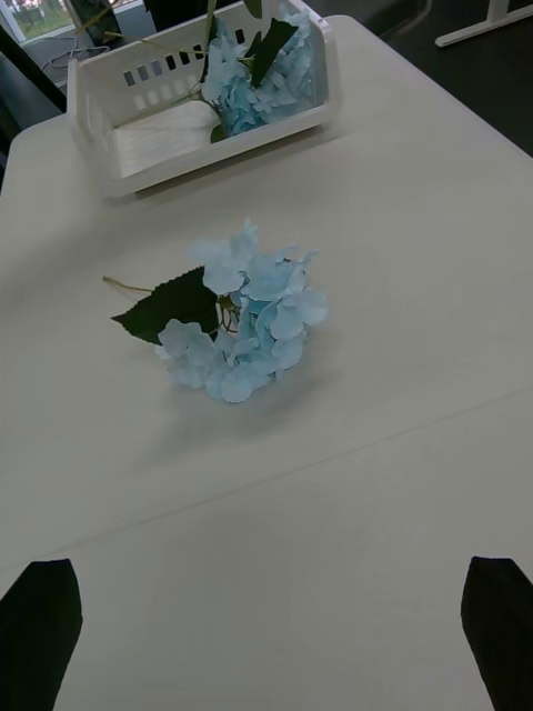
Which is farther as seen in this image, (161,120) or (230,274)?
(161,120)

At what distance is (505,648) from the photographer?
0.080 metres

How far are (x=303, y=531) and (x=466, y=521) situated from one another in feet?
0.387

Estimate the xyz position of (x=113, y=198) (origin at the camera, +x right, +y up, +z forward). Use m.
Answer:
(-0.225, 0.244, 0.667)

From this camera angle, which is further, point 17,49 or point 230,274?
point 17,49

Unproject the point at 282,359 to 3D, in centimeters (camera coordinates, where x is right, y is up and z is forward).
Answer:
(1.9, -0.2, 37.6)

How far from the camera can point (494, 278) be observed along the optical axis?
1.397 ft

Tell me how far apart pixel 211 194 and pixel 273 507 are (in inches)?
17.57

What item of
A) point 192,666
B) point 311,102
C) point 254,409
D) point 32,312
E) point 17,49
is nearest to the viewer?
point 192,666

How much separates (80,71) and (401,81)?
20.29 inches

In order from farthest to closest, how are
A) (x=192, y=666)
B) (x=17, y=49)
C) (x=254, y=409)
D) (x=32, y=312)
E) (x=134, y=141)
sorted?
(x=17, y=49) → (x=134, y=141) → (x=32, y=312) → (x=254, y=409) → (x=192, y=666)

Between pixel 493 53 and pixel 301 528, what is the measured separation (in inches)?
104.89

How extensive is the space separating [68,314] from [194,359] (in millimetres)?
243

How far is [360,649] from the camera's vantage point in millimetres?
282

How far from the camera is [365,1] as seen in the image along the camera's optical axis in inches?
58.13

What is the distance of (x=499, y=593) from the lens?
82mm

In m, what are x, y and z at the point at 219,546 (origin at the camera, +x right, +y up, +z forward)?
(-0.032, -0.148, 0.339)

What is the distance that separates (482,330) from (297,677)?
315 millimetres

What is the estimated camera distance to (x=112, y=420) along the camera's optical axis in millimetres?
430

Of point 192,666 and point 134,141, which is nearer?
point 192,666

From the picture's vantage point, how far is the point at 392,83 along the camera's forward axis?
2.222 ft

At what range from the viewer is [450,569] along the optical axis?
29.6 centimetres

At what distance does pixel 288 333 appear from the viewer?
1.185 feet
